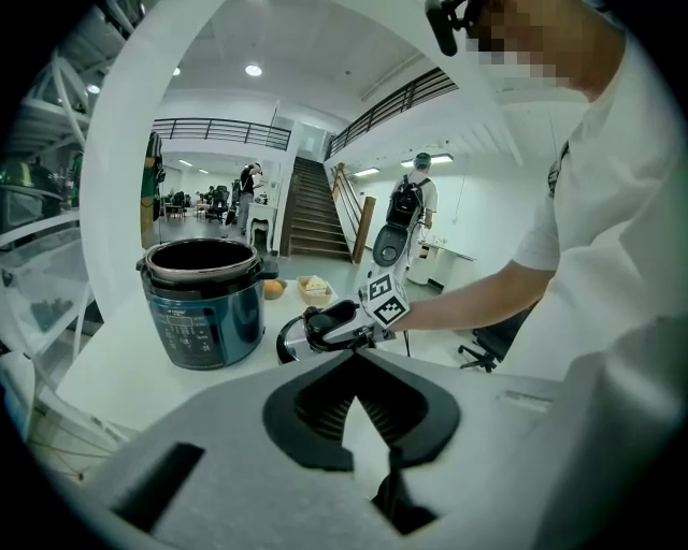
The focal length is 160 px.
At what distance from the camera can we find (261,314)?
1.106 feet

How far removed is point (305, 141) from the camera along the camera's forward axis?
514.7 cm

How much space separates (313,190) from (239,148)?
10.955ft

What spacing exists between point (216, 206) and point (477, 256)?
6566 mm

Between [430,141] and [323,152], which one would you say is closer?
[430,141]

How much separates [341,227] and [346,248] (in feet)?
2.13

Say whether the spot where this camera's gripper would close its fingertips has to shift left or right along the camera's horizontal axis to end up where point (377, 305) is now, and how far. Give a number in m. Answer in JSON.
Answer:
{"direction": "right", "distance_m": 0.049}

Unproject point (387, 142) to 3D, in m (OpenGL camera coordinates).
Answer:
(0.808, 2.660, -2.722)

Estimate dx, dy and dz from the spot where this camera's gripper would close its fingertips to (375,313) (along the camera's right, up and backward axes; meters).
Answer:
(0.046, -0.023, -0.192)

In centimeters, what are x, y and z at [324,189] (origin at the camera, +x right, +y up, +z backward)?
(-66.9, 239.0, -430.7)

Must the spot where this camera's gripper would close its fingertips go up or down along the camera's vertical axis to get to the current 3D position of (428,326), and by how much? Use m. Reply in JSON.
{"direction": "down", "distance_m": 0.069}

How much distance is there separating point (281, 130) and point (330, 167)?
235.2cm

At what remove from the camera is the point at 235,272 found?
0.793 ft

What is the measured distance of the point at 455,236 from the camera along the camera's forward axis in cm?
258.6

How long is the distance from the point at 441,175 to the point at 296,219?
3.11 m

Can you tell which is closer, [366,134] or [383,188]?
[366,134]

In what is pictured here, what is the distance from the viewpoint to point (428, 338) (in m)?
1.78

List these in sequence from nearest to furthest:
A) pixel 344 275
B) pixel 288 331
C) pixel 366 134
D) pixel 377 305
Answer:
pixel 377 305, pixel 288 331, pixel 344 275, pixel 366 134

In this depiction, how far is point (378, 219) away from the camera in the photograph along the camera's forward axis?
4.36 metres

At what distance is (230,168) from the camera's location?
4.61 meters

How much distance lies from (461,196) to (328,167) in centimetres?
426.3

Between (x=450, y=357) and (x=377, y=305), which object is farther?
(x=450, y=357)

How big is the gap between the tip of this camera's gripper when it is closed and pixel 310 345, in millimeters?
270

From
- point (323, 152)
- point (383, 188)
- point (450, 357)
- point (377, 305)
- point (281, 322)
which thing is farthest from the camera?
point (323, 152)

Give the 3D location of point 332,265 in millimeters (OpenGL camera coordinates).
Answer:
(-252, 126, -2734)

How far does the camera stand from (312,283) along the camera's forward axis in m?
0.62

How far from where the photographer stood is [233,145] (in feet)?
12.82
